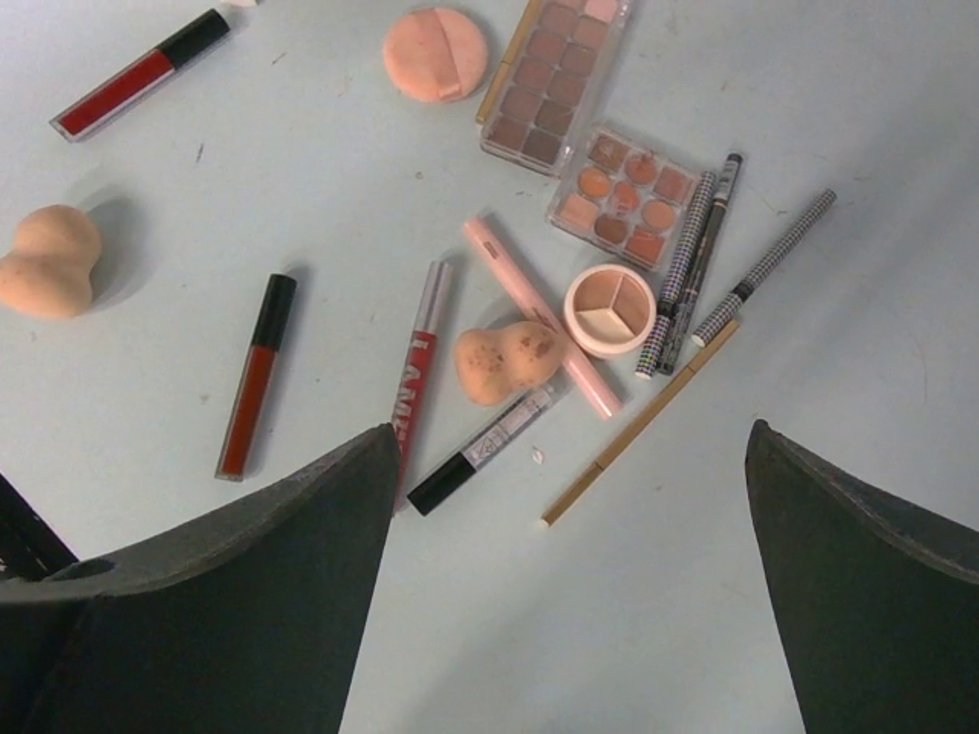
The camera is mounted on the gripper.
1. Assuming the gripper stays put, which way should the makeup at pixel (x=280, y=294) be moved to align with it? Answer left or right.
right
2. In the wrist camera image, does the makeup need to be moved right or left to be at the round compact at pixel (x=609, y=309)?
right
